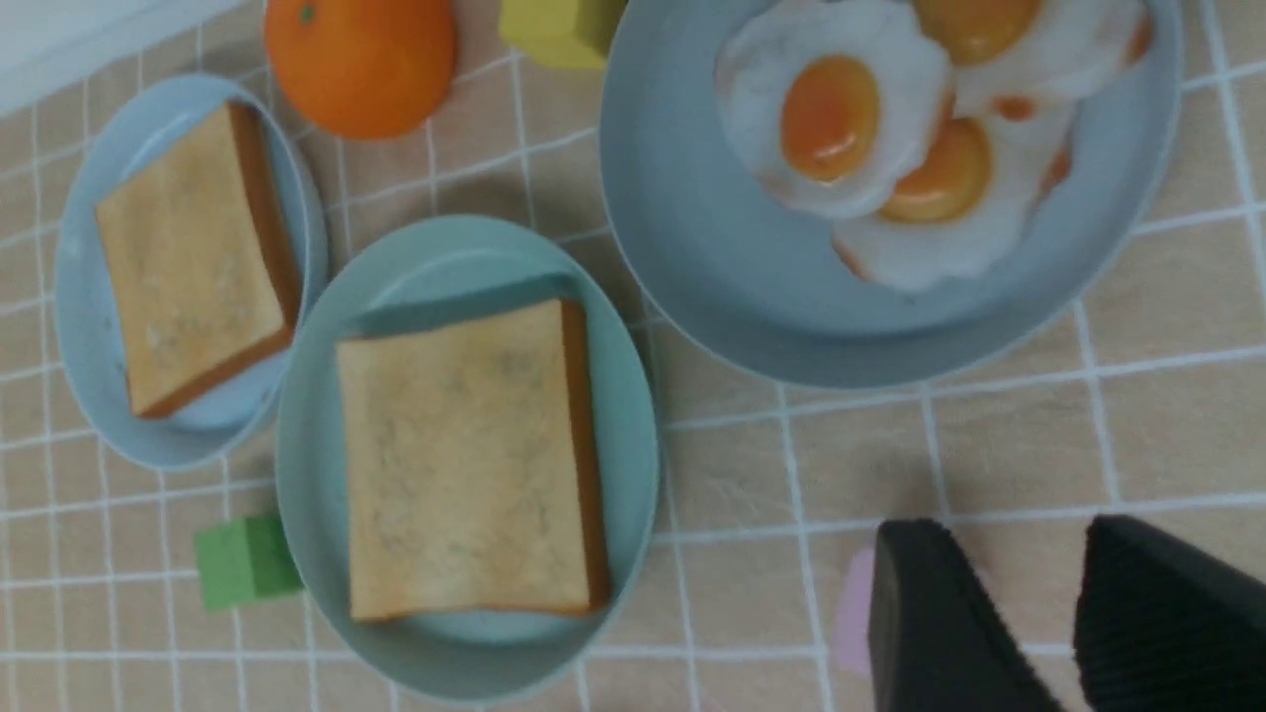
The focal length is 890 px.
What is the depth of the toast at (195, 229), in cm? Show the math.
True size ≈ 12.2 cm
Opposite edges: (179, 141), (223, 382)
Size in pixels = √((223 − 179)² + (382 − 141)²) = 245 px
Depth = focal length × true size / size in pixels = 890 × 12.2 / 245 = 44.3 cm
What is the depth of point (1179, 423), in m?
0.26
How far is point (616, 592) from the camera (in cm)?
33.2
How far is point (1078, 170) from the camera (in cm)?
26.9
